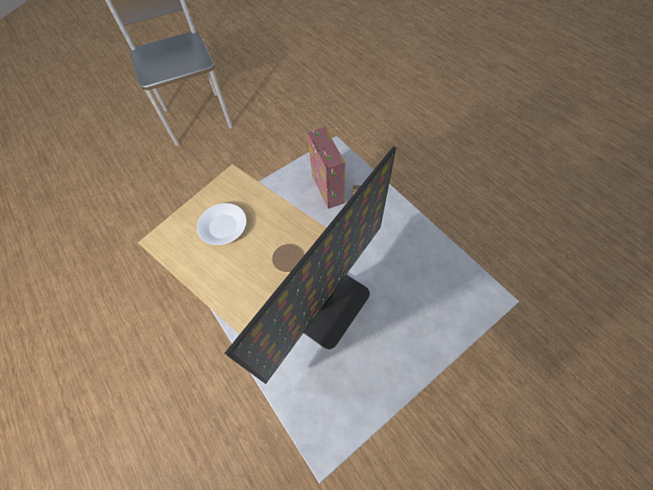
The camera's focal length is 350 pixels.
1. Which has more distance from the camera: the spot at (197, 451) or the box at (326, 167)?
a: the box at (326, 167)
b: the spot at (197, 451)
b: the spot at (197, 451)
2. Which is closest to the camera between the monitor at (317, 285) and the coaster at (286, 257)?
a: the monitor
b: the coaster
a: the monitor
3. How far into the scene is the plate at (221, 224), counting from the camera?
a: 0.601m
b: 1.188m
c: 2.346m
b: 1.188m
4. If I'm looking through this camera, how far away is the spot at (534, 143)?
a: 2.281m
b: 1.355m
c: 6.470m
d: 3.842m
a: 2.281m
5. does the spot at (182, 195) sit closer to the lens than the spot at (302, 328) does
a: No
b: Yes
a: No
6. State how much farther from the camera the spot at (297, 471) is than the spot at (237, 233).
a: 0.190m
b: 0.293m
b: 0.293m
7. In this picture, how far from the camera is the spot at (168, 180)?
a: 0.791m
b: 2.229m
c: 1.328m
b: 2.229m
